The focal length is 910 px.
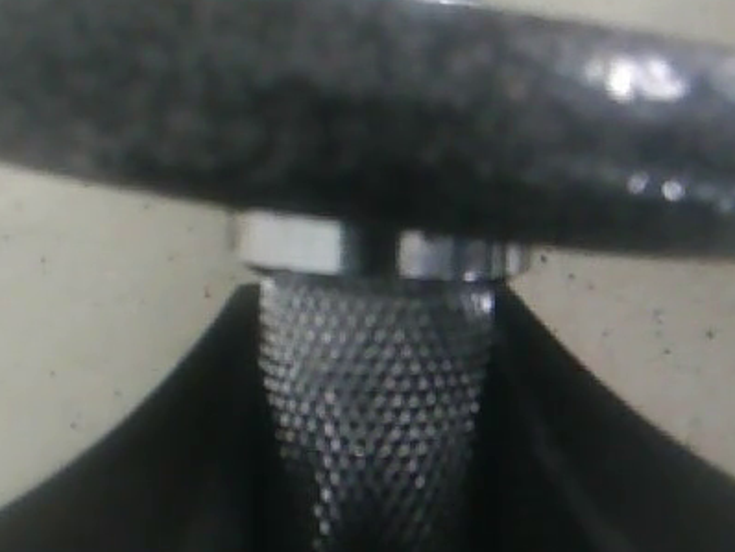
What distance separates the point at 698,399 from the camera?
0.487ft

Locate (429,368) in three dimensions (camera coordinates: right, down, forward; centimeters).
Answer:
(0.6, 0.9, 9.5)

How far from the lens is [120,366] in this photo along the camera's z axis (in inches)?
6.13

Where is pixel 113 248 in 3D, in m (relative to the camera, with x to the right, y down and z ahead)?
(-0.044, -0.005, 0.157)

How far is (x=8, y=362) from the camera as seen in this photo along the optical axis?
6.21 inches

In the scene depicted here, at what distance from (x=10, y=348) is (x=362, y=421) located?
88 millimetres

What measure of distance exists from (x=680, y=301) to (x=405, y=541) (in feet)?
0.24

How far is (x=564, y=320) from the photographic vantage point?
0.15m

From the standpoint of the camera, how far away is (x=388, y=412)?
0.310 ft

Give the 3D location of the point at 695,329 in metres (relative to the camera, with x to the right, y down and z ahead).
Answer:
(0.052, 0.008, 0.148)

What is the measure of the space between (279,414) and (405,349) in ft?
0.05

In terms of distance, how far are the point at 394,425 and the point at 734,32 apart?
9.5 cm

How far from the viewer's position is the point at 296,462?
0.10 meters

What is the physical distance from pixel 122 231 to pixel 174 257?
0.01 m

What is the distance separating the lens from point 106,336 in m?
0.16

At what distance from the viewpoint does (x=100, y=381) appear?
15.6 cm

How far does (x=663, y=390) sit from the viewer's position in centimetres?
14.9
